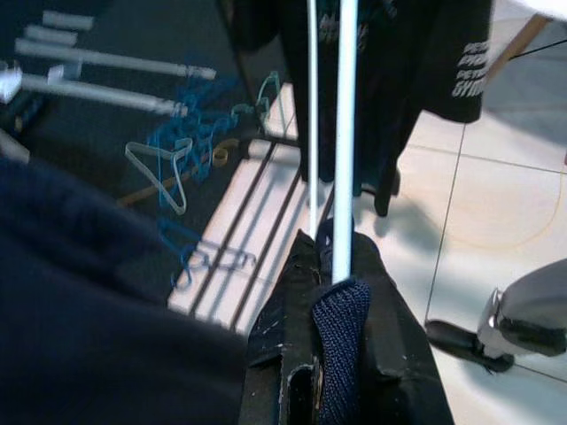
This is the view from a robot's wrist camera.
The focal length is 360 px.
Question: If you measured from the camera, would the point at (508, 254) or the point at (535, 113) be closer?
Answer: The point at (508, 254)

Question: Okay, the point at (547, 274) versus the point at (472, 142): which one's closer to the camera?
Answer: The point at (547, 274)

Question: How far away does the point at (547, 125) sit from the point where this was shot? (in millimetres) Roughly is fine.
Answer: Around 1083 millimetres

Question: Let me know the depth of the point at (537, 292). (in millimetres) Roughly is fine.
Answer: Around 481 millimetres

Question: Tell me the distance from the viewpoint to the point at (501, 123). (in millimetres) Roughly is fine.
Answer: Around 1105 millimetres

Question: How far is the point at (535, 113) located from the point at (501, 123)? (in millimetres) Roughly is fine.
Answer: Around 114 millimetres

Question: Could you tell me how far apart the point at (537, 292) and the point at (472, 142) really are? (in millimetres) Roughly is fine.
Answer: Around 718 millimetres

